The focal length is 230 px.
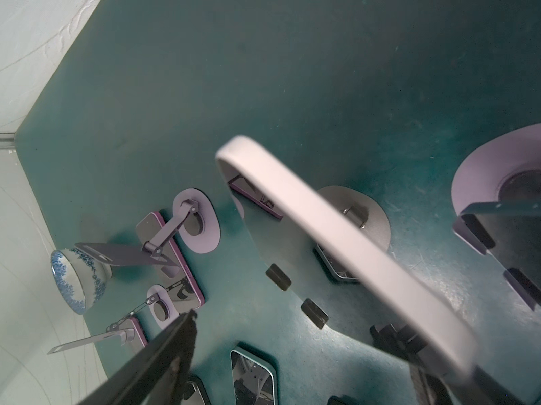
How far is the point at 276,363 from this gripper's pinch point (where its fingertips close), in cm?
25.1

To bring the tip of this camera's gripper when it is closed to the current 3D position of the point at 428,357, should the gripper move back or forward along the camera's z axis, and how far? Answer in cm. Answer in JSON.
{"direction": "back", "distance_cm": 5.7}

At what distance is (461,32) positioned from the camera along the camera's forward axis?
0.13 metres

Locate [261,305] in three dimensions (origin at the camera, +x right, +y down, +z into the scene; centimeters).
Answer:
(-0.9, 12.1, 29.3)

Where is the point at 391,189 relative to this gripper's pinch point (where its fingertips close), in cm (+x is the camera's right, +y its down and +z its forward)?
(8.9, -5.9, 8.3)

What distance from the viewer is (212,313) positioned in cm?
35.4

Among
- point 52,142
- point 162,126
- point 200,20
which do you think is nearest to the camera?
point 200,20

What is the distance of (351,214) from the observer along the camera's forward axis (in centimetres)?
19.2

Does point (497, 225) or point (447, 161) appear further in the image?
point (447, 161)

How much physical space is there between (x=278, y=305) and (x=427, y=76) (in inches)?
10.13

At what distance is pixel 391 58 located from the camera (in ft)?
0.52

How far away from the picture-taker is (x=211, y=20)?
0.24 m

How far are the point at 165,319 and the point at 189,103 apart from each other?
33.6 cm

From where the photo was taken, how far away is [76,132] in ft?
1.54

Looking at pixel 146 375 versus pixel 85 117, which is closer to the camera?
pixel 146 375

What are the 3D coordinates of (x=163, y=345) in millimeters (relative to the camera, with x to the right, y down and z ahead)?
(-36, 46, 84)

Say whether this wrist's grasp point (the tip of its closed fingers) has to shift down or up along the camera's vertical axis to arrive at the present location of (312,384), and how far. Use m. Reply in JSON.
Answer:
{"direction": "down", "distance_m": 0.154}

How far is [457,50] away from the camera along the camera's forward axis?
5.37 inches

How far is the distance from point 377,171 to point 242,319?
0.25 meters

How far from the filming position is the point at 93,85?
402mm

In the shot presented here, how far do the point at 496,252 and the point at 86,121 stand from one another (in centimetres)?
57.4

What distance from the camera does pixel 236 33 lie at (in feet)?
0.76

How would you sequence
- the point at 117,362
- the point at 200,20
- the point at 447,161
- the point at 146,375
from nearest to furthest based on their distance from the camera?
1. the point at 146,375
2. the point at 447,161
3. the point at 200,20
4. the point at 117,362

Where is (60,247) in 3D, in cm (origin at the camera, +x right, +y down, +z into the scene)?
(-53.9, 10.7, 66.3)

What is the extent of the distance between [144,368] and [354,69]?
0.21 meters

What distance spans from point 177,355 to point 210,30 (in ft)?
0.91

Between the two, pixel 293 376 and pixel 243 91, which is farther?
pixel 293 376
